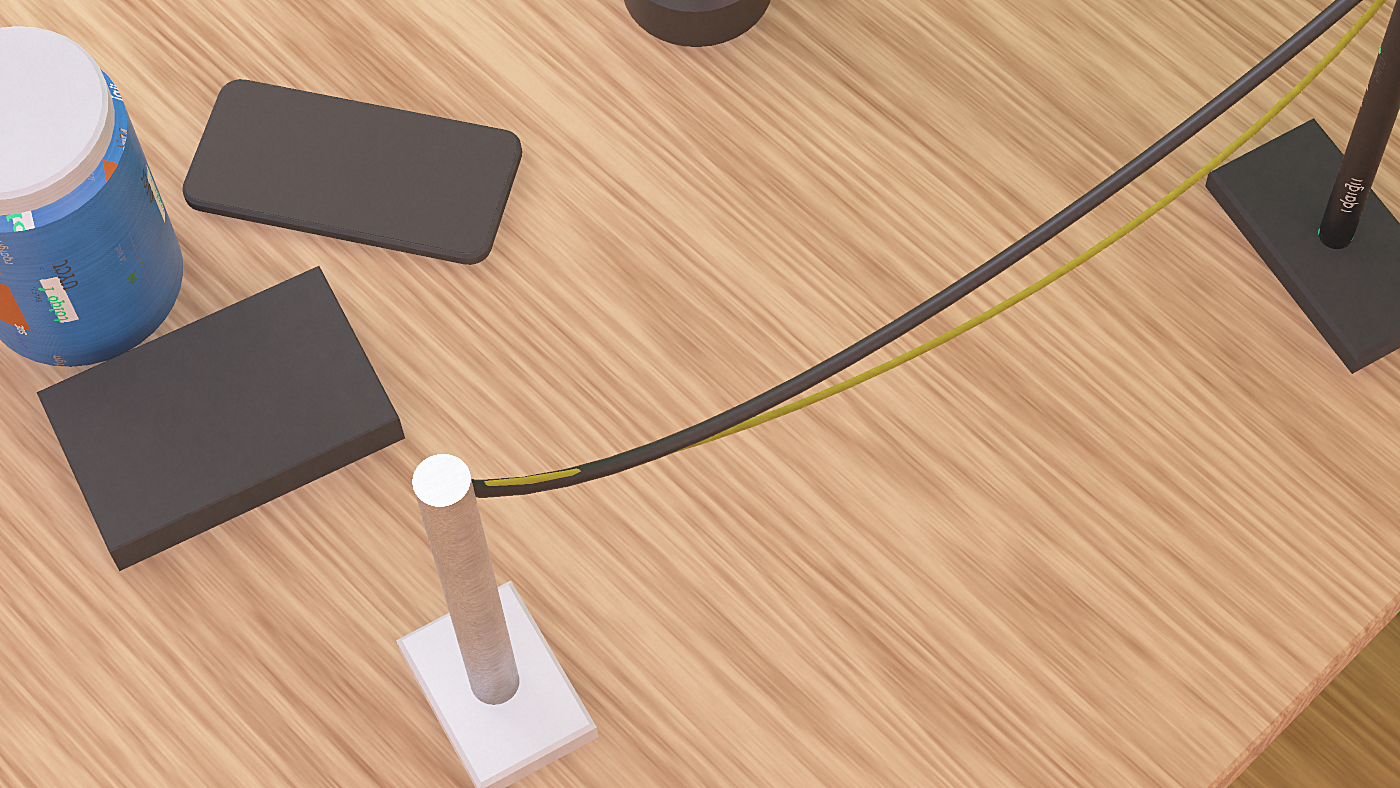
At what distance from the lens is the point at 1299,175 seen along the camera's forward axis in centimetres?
115.9

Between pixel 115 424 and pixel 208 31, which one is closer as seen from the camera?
pixel 115 424

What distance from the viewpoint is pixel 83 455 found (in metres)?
1.107

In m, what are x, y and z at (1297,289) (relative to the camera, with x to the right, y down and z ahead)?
(0.254, -0.044, 1.137)

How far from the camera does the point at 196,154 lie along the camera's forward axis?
118.9 cm

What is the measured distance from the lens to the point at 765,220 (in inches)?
46.21

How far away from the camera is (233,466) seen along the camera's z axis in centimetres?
110.2

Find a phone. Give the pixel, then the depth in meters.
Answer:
(354,171), 1.182 meters

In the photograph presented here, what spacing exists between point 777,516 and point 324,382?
198 mm

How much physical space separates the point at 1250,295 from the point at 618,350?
27.3 centimetres

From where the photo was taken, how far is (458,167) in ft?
3.876

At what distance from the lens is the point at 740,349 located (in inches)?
45.04

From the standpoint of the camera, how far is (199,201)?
1.178m

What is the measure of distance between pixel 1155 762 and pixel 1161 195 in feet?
0.863

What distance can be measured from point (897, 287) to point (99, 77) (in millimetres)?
347

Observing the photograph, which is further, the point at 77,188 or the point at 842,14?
the point at 842,14

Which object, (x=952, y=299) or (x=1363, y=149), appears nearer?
(x=952, y=299)

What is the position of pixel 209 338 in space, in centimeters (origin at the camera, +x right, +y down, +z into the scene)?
(-20.8, -2.3, 113.1)
